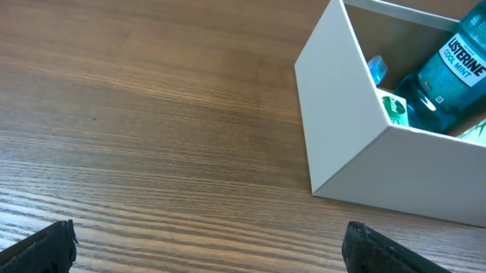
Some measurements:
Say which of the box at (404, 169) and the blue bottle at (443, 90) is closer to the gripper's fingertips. box
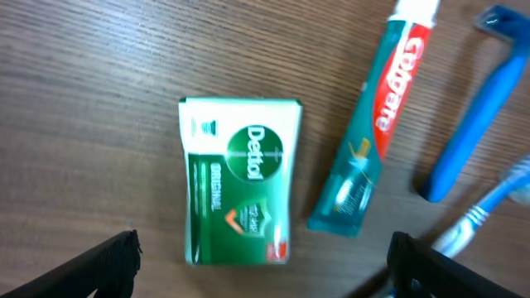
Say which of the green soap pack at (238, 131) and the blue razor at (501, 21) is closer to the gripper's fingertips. green soap pack
